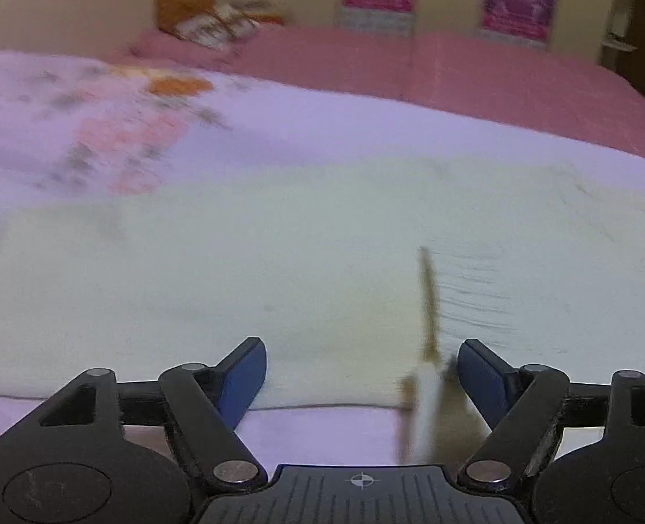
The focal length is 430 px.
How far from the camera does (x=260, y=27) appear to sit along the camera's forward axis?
1689 mm

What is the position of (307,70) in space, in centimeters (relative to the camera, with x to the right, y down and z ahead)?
(-5.5, -59.9, 126.0)

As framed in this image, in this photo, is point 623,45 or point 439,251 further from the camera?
point 623,45

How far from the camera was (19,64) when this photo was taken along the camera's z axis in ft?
0.943

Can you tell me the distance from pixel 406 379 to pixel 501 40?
243.7 cm

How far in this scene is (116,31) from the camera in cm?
116.1

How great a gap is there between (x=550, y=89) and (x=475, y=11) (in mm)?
1100

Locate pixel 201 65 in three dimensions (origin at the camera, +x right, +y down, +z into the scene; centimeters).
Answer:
(-40.1, -61.8, 124.0)

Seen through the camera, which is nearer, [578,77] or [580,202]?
[580,202]

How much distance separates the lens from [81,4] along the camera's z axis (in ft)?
3.150

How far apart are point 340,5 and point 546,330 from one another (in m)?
2.374

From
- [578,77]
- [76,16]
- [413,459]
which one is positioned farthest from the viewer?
[578,77]

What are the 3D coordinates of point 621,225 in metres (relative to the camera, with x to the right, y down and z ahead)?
(0.156, -0.017, 0.186)

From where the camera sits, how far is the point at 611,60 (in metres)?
2.237

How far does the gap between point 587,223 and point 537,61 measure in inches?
62.85

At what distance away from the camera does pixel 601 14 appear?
172.9 cm

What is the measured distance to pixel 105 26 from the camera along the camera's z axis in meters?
1.101

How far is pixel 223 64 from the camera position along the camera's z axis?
129.1 cm

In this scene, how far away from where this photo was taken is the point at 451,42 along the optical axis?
4.749ft

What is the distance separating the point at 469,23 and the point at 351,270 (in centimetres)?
235.7

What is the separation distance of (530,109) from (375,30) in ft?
4.691

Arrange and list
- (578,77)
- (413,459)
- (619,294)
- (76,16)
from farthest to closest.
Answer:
(578,77)
(76,16)
(619,294)
(413,459)

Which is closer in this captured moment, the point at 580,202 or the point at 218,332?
the point at 218,332
